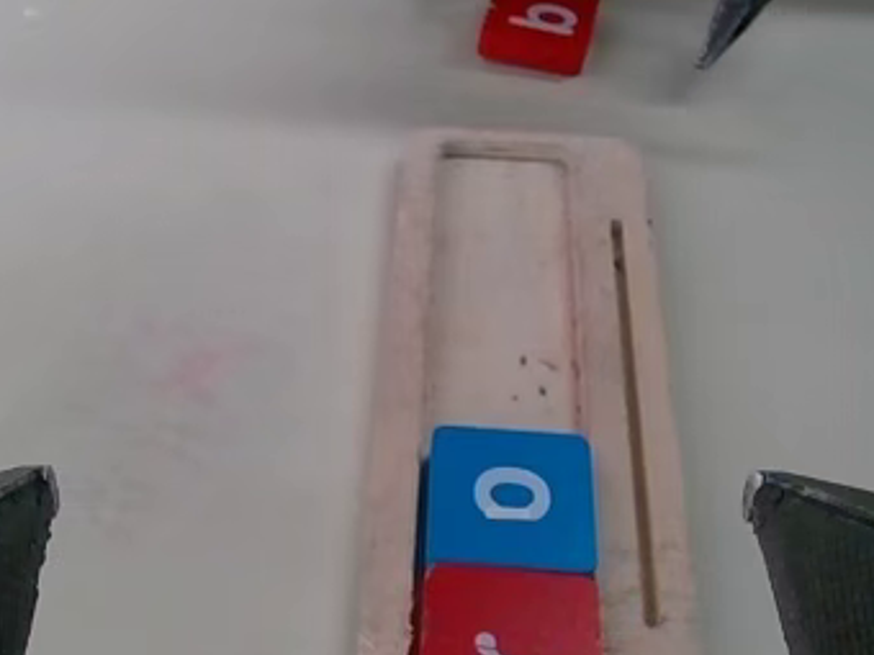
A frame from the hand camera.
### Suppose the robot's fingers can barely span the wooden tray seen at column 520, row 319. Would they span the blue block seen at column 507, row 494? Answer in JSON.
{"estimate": "yes"}

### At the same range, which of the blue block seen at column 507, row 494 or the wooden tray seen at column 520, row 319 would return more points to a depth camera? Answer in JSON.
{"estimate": "the wooden tray"}

